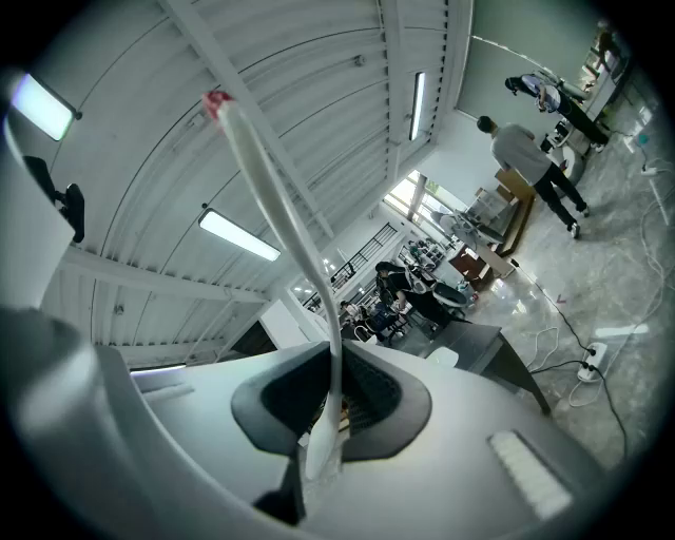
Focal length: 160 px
* **depth at the spot at pixel (x=286, y=272) (m):** 3.20
* **direct distance the spot at pixel (x=264, y=233)–the spot at pixel (x=236, y=177) (m):** 0.91
* **est. distance the spot at pixel (x=216, y=345) to the spot at pixel (x=228, y=338) (m):** 0.35
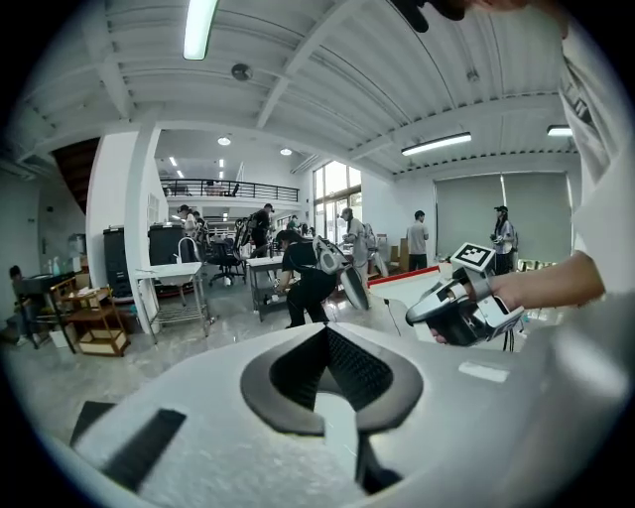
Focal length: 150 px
* **depth at the spot at pixel (x=384, y=324) (m):** 1.70
* **direct distance the spot at pixel (x=245, y=273)–the spot at pixel (x=431, y=261) (m):** 4.47
* **est. distance the spot at pixel (x=306, y=121) to the spot at pixel (x=384, y=324) (m):** 3.11
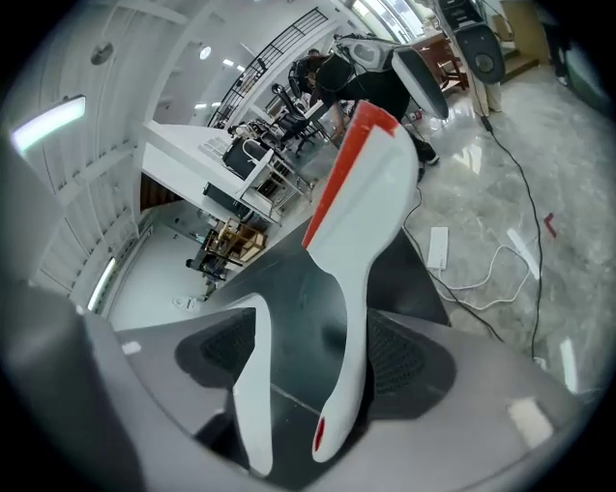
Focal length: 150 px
* **depth at the spot at pixel (x=296, y=318) (m):** 0.16
* **direct distance the spot at pixel (x=180, y=246)–the spot at pixel (x=219, y=148) (m):** 3.21
* **est. distance the spot at pixel (x=237, y=187) to the spot at pixel (x=208, y=218) (m):** 1.91
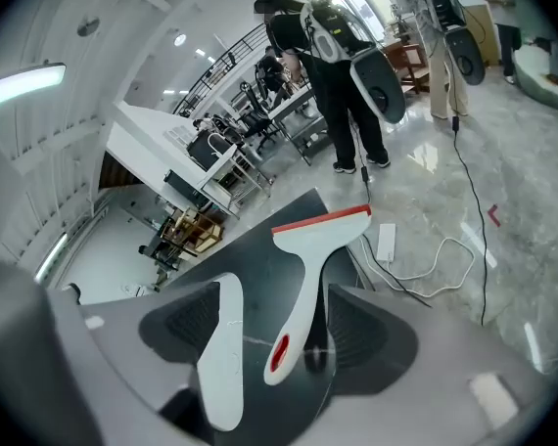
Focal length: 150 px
* **depth at the spot at pixel (x=208, y=156) (m):** 2.17
* **direct distance the spot at pixel (x=348, y=161)–the spot at pixel (x=387, y=231) (m):** 0.72
* **est. distance the spot at pixel (x=365, y=176) to the spot at pixel (x=209, y=200) (m):** 2.57
